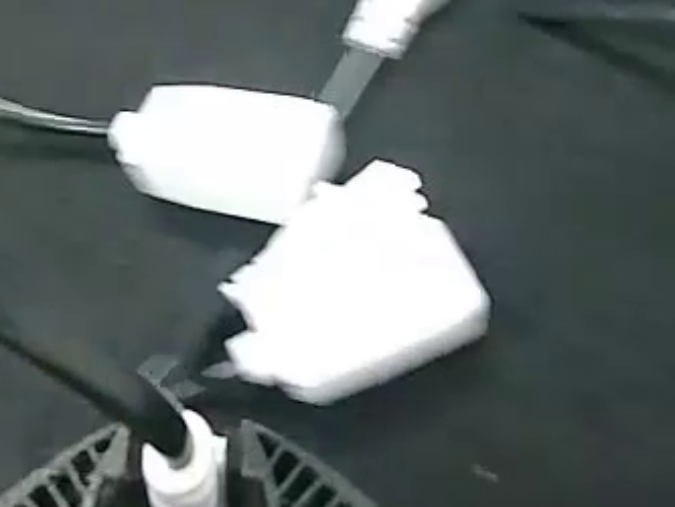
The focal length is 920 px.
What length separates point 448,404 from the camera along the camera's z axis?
22.8 centimetres

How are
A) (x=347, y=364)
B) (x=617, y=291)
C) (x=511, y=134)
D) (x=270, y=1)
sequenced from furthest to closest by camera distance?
(x=270, y=1)
(x=511, y=134)
(x=617, y=291)
(x=347, y=364)

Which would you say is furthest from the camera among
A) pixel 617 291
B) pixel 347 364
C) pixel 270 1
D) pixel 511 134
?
pixel 270 1

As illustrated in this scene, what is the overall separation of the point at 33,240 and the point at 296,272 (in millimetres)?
82

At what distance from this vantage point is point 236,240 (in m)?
0.252

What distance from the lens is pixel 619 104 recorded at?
26.4 cm

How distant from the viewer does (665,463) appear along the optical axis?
21.9 centimetres

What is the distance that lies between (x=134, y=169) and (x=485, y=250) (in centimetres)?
9.7

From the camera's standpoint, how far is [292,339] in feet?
0.723

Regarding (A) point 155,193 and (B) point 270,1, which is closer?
(A) point 155,193

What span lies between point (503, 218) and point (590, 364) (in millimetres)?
45

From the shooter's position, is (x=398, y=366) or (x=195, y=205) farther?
(x=195, y=205)

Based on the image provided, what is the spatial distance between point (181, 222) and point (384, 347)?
0.244 ft

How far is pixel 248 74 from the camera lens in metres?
0.279

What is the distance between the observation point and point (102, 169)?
0.268 m

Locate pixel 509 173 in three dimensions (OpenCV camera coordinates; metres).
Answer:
(0.046, -0.021, 0.257)

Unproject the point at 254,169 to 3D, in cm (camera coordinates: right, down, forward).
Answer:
(-2.1, -2.2, 23.8)

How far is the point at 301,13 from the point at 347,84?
32mm

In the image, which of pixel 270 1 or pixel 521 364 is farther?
pixel 270 1

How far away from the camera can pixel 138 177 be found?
0.837ft

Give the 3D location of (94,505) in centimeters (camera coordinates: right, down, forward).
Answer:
(-2.9, 3.0, 10.5)

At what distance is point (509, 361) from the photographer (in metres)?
0.232
